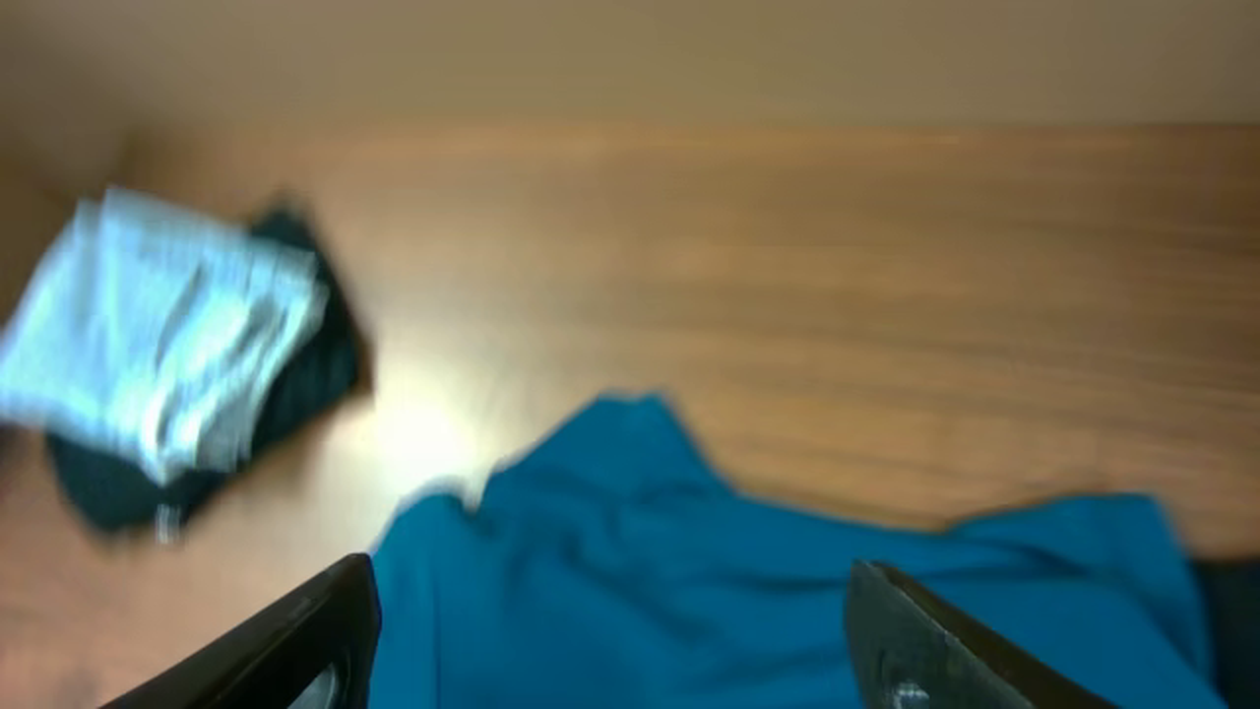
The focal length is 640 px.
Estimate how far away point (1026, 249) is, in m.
0.536
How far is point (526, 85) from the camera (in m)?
0.654
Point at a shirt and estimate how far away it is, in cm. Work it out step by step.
Pixel: (790, 589)
Edge pixels: (373, 553), (1184, 553)
Span in the image = 1184 - 373 = 811 px
True span ≈ 58.8 cm
Depth = focal length * true span / span in the image = 640 * 58.8 / 811 = 46.4 cm
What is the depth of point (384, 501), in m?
0.559
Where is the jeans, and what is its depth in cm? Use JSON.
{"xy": [160, 355], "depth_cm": 56.8}
